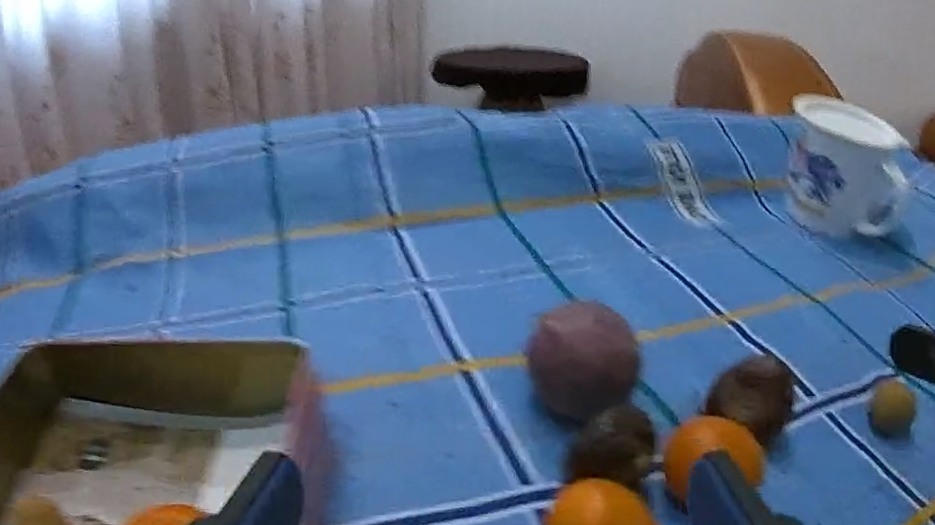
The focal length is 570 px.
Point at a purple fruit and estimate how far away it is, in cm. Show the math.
Location: (584, 361)
Edge pixels: (531, 384), (634, 333)
Size in pixels = sqrt((634 - 531)**2 + (384 - 333)**2) = 115 px
Physical size ~ 4.7 cm
Depth = focal length * physical size / size in pixels = 570 * 4.7 / 115 = 23.3 cm
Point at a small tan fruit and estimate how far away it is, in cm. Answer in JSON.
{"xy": [893, 407], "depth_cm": 22.2}
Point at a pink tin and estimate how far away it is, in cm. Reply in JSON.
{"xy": [173, 381], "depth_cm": 21.7}
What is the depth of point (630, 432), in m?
0.191
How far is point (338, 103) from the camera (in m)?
1.941
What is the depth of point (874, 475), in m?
0.206
